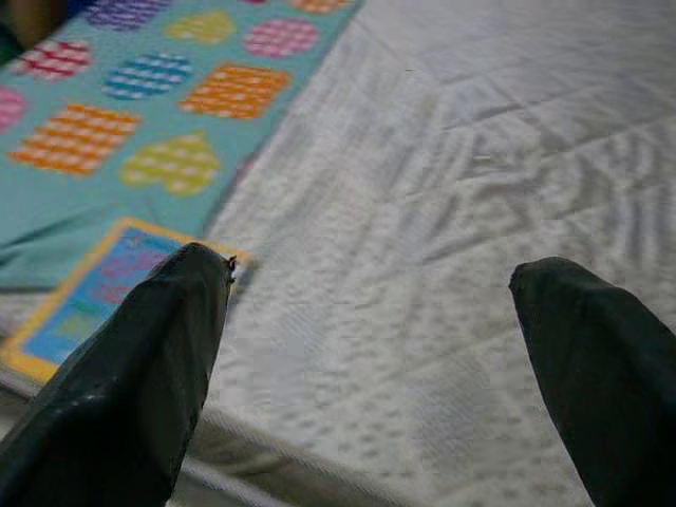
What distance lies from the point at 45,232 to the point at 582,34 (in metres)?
0.882

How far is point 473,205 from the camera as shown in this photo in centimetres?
51.0

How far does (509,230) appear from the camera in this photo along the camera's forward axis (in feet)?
1.593

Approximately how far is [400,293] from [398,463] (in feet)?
0.520

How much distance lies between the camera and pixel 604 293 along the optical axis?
0.244 feet

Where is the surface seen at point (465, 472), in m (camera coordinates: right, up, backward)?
(0.099, -0.174, -0.340)

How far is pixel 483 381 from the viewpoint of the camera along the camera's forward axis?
382mm

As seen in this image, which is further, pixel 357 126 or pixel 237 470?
pixel 357 126

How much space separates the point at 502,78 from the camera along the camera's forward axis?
669 mm

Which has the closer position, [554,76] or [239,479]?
[239,479]

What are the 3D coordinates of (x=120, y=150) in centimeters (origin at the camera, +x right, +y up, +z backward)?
(-29.6, 13.7, -58.1)

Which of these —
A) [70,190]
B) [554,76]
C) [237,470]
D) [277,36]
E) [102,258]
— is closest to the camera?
[237,470]

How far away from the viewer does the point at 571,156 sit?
0.559 m

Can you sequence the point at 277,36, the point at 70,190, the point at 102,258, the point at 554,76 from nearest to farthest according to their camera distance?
the point at 102,258, the point at 70,190, the point at 554,76, the point at 277,36

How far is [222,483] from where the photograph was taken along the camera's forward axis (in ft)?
1.279

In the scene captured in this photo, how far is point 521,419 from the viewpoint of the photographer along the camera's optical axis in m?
0.363

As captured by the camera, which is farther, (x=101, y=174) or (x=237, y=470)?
(x=101, y=174)

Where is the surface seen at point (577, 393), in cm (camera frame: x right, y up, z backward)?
(4.3, -2.5, -7.7)

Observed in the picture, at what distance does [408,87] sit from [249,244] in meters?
0.366

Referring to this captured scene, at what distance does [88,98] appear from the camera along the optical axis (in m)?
0.658

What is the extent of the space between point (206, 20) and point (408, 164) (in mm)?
530

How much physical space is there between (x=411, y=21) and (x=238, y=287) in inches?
24.28

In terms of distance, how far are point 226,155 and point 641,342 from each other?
0.560 meters
